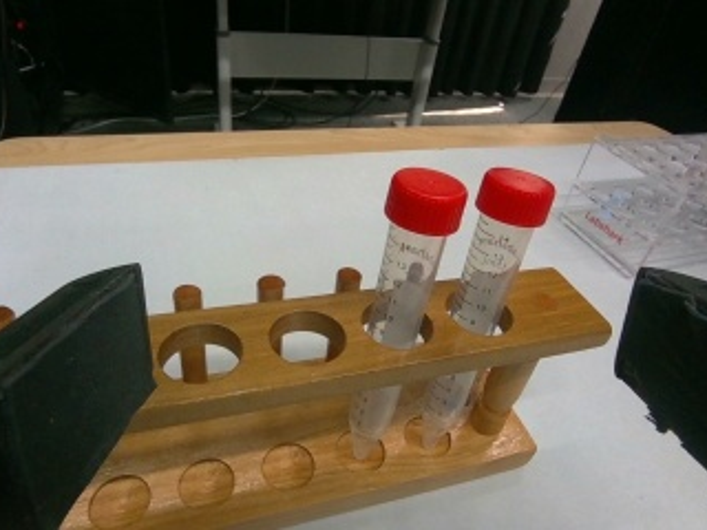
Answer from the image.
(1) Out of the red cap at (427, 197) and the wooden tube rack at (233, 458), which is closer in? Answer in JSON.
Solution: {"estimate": "red cap"}
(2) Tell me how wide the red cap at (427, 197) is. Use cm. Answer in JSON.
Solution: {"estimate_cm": 2.0}
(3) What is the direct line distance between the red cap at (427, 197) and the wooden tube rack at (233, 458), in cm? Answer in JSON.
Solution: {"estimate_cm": 12.8}
